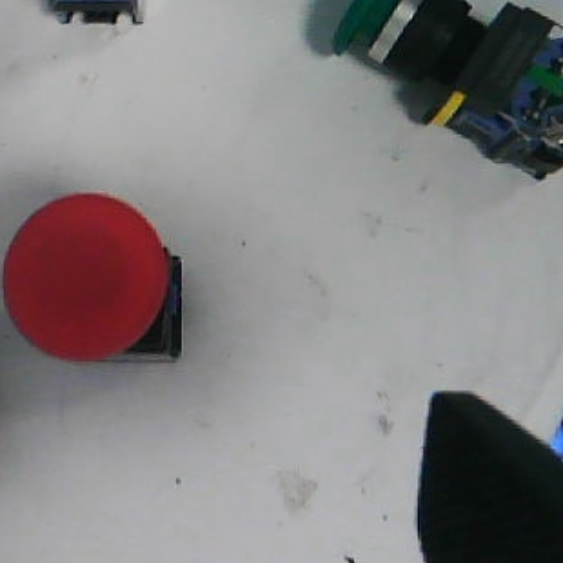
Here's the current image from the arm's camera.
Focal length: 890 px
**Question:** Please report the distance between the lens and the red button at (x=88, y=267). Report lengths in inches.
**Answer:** 8 inches.

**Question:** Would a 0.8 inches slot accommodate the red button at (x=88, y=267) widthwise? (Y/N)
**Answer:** N.

